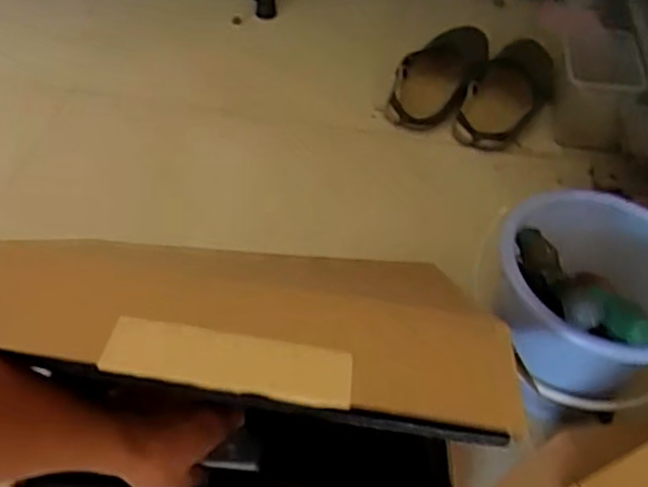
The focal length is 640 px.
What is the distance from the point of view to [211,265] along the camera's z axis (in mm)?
678

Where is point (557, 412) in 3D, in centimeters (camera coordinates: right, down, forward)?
(23.4, 16.8, 64.5)

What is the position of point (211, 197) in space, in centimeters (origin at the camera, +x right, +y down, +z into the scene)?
(-19.9, -8.1, 113.5)

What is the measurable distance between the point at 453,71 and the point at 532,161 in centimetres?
19.8

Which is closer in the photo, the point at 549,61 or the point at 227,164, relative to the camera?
the point at 549,61

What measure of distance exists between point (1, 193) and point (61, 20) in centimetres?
32.4

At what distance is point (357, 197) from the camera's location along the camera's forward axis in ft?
3.437

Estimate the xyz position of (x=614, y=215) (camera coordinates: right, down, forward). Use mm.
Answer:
(285, -27, 632)

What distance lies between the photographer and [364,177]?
101.5 centimetres

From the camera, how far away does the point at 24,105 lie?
105.7 cm

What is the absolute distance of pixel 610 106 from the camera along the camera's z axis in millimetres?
900

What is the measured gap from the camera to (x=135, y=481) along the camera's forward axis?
0.464 m

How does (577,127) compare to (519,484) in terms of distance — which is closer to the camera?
(519,484)

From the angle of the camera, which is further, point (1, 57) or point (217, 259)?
point (1, 57)

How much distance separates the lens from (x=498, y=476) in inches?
22.45

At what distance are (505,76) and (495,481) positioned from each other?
64.9cm

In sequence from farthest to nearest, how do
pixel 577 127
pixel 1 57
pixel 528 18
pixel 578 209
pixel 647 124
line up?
pixel 528 18 > pixel 1 57 > pixel 577 127 > pixel 647 124 > pixel 578 209

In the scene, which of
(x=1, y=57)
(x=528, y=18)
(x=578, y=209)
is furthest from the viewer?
(x=528, y=18)

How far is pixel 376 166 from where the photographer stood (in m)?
0.990

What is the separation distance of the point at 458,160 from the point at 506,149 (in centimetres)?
7.2

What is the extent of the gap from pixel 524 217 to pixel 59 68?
80.6 centimetres

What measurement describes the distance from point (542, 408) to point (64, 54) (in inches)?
36.45

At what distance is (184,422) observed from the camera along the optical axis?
480 mm
